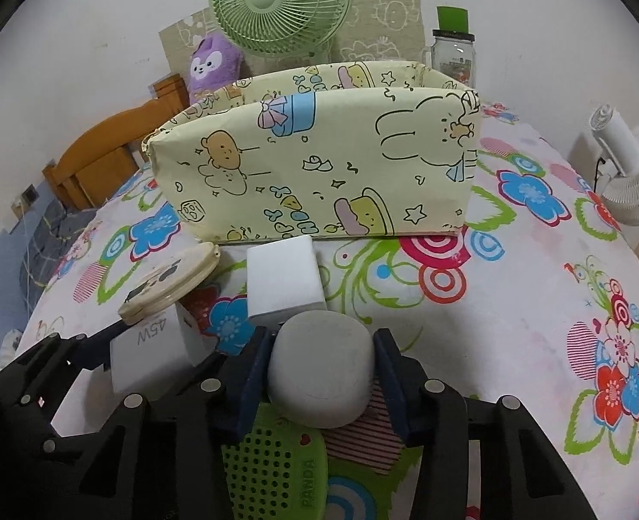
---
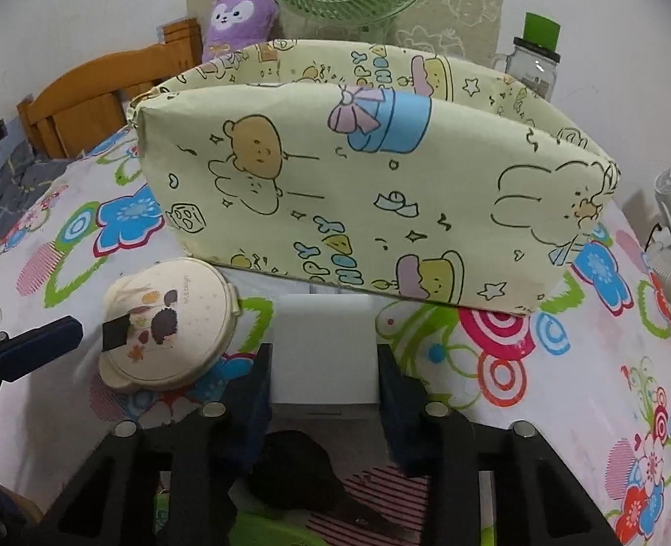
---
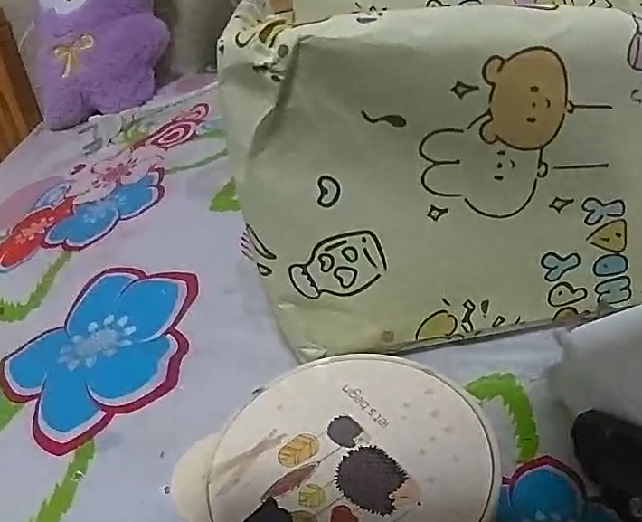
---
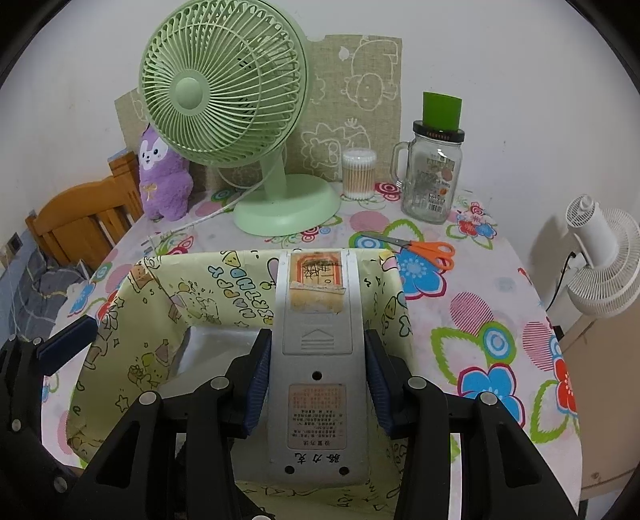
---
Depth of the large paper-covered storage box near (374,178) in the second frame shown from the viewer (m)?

0.092 m

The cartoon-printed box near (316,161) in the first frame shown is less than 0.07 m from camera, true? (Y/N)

N

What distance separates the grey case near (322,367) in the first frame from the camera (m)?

0.098 m

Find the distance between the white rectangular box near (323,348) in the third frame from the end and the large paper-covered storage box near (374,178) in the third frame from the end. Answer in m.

0.061 m

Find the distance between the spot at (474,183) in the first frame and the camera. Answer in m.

0.202 m

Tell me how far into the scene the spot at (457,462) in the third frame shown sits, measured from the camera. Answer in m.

0.120 m

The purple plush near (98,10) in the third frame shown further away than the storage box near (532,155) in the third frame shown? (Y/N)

Y

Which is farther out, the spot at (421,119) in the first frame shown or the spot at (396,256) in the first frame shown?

The spot at (396,256) in the first frame shown

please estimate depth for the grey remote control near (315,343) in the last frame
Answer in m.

0.108 m

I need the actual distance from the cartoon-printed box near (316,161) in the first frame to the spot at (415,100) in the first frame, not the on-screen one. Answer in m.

0.058 m

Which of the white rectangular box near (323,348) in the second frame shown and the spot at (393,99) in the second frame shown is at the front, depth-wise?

The spot at (393,99) in the second frame shown

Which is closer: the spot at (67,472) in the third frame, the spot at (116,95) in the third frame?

The spot at (67,472) in the third frame

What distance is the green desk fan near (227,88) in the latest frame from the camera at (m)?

0.163 m

